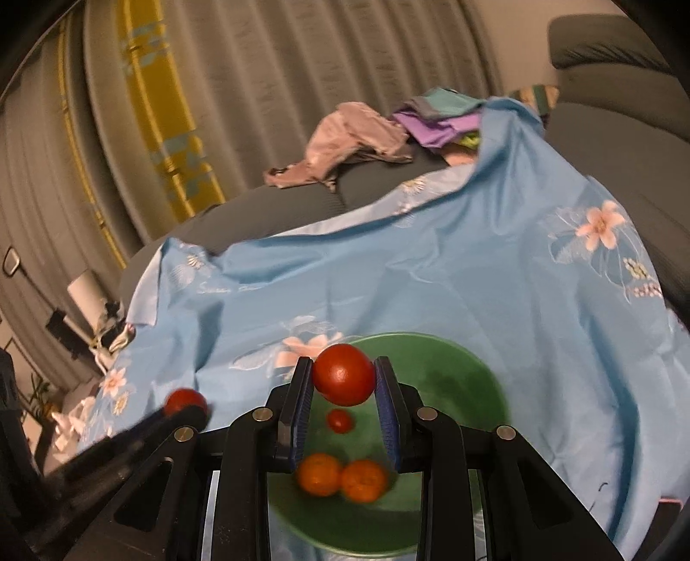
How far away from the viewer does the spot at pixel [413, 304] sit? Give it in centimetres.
40 cm
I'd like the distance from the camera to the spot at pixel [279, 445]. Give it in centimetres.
7 cm
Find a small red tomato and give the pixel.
[339, 420]
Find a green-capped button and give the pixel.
not in the image
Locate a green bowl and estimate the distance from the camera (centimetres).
[475, 358], 20 cm
